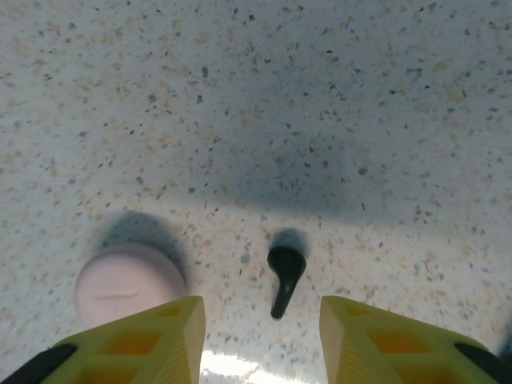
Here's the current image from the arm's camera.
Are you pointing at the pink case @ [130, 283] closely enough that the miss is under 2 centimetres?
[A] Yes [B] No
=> [B]
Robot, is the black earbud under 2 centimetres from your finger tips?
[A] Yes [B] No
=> [B]
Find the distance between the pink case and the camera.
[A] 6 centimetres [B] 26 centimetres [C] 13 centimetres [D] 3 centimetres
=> [C]
